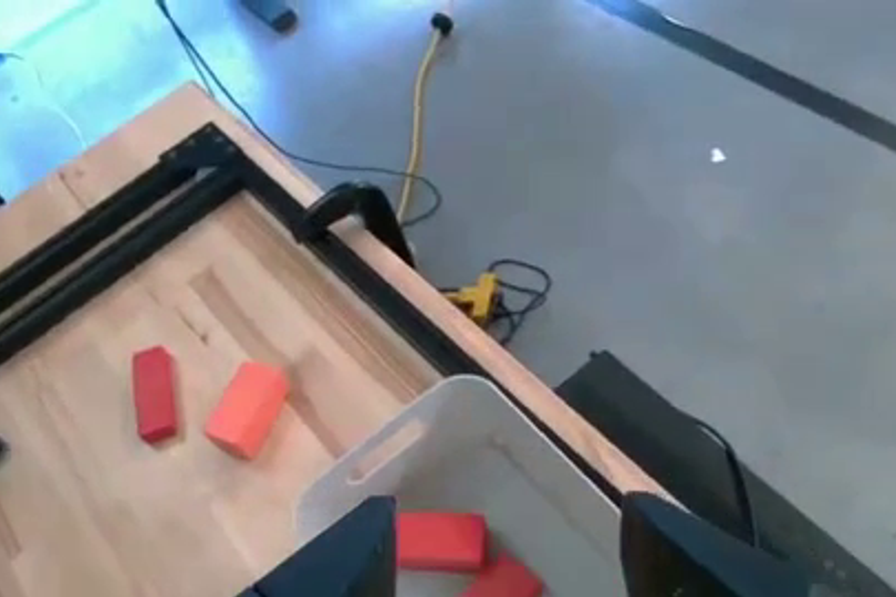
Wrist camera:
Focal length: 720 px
If y grows downward from the top of the photo, does the red block seen at (x=507, y=587) have a bigger y than the orange block seen at (x=255, y=394)?
Options: yes | no
Answer:
yes
If the hand sits mid-frame, which side of it, right or left, has less room to spare because of the orange block seen at (x=255, y=394)?
Options: left | right
Answer:
left
To approach the orange block seen at (x=255, y=394) from its side facing away from the gripper, should you come in from the right or left, in the camera's view?
Options: left | right
Answer:
left
